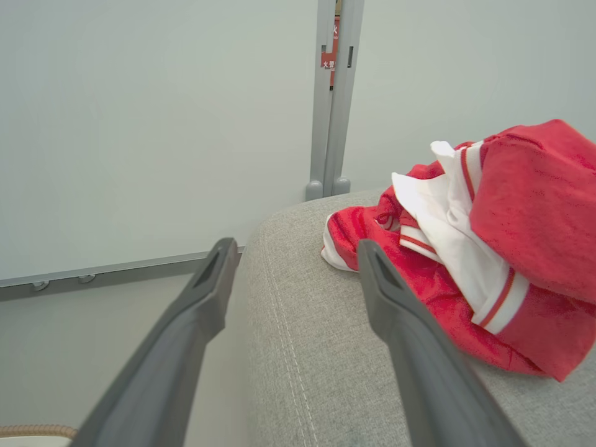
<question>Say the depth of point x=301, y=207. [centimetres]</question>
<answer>I'd estimate 39.7 cm.</answer>
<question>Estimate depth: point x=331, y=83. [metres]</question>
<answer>Looks like 0.582 m.</answer>
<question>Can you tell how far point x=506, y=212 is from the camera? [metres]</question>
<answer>Looks like 0.165 m.</answer>
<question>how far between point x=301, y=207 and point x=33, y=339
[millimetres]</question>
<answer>They're about 636 mm apart.</answer>
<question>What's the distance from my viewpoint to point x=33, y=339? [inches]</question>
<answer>About 23.1 in.</answer>
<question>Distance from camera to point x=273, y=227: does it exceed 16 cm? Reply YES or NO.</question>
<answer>YES.</answer>
